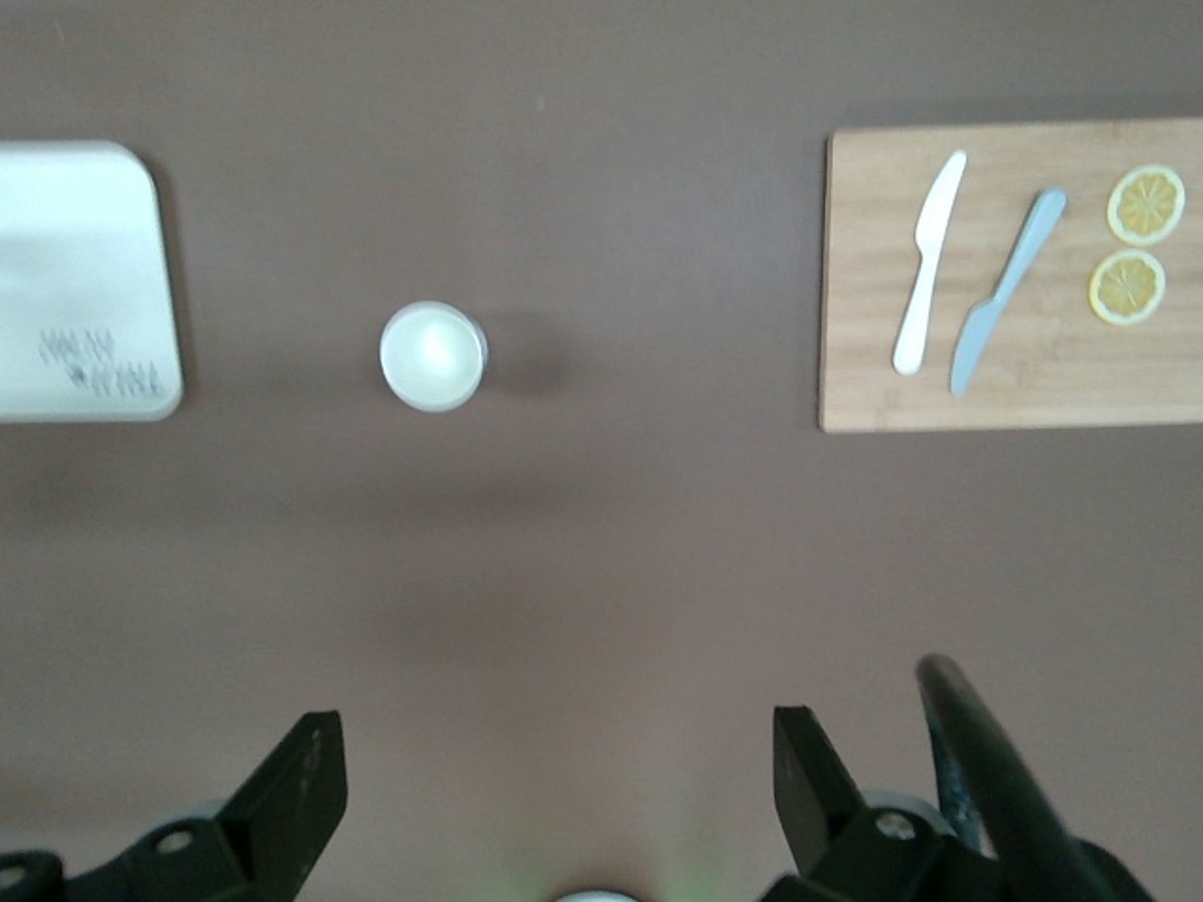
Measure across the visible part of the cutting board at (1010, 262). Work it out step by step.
Physical span ~ 24.1 cm
Edge pixels: (1007, 127), (1015, 427)
Span in pixels = sqrt((1015 - 1007)**2 + (427 - 127)**2) = 300 px
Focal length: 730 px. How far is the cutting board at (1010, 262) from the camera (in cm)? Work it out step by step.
Distance from the camera = focal length * physical span / span in pixels = 730 * 24.1 / 300 = 58.6 cm
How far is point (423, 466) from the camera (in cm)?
64.7
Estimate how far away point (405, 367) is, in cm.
55.1
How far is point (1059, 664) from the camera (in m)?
0.674
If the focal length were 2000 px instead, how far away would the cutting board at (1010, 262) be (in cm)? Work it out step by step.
Distance from the camera = focal length * physical span / span in pixels = 2000 * 24.1 / 300 = 160.7 cm
